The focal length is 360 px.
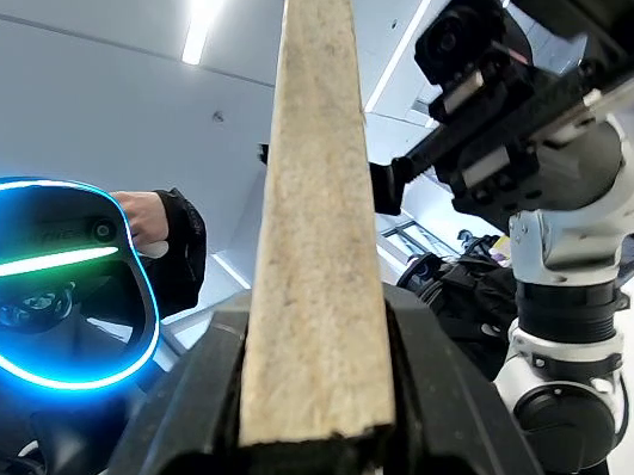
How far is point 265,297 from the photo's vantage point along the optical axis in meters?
0.063

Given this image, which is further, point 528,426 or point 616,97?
point 528,426

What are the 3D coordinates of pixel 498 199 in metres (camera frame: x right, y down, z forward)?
(0.084, -0.017, 0.168)

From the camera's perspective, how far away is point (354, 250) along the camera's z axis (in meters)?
0.069

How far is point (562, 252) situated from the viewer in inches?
8.78

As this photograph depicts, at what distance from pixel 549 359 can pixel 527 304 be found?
40mm

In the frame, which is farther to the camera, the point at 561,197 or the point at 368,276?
the point at 561,197

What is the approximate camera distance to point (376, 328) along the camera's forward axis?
0.202ft

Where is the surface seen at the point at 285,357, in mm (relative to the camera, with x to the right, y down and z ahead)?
(-5, 20, 58)

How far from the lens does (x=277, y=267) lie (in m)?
0.066

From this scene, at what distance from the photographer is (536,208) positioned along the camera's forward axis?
0.183 m

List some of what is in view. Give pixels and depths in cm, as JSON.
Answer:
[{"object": "long leg", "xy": [317, 198], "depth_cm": 7.5}]

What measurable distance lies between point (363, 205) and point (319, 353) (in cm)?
3.1

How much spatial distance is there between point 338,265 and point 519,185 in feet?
0.424

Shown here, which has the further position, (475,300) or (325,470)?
(475,300)

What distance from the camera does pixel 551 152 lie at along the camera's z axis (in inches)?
6.04

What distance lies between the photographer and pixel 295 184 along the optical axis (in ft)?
0.247
